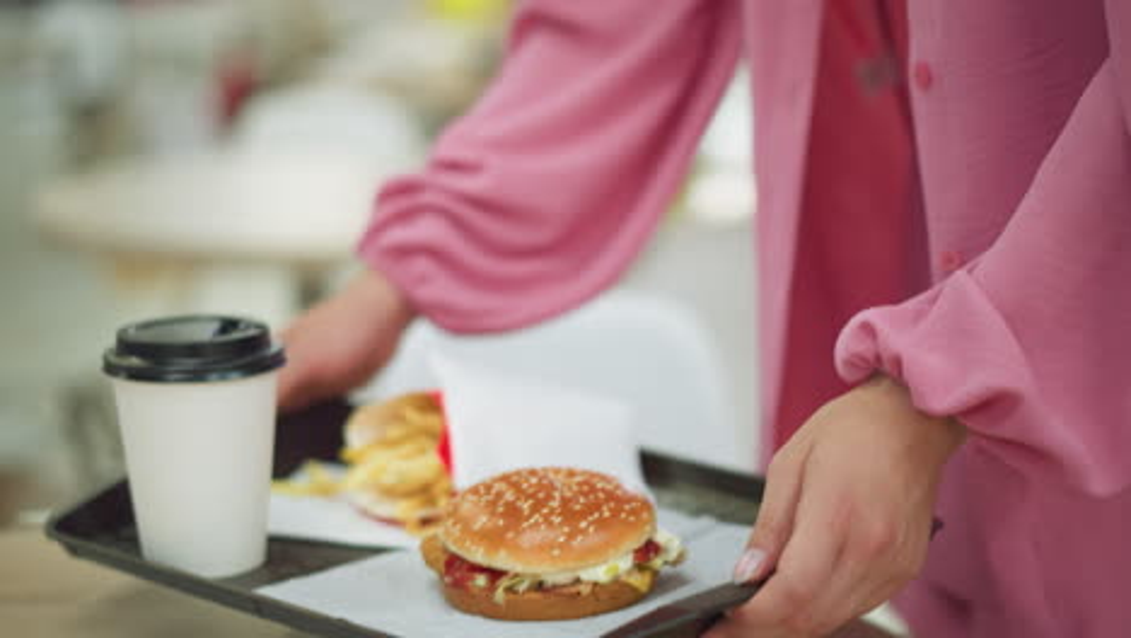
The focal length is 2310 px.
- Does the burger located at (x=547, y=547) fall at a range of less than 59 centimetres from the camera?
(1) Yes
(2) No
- 2
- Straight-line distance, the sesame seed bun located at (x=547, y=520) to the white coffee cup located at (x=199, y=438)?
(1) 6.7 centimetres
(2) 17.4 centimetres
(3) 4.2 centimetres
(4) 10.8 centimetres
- 2
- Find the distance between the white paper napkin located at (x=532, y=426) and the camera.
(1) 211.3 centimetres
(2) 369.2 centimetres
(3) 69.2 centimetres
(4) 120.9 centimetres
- 4
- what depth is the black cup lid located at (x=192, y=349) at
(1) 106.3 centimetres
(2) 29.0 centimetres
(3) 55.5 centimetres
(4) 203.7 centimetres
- 1
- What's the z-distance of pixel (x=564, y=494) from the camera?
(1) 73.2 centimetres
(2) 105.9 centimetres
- 2
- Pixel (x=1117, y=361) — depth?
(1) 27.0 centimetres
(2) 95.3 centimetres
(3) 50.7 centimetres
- 2
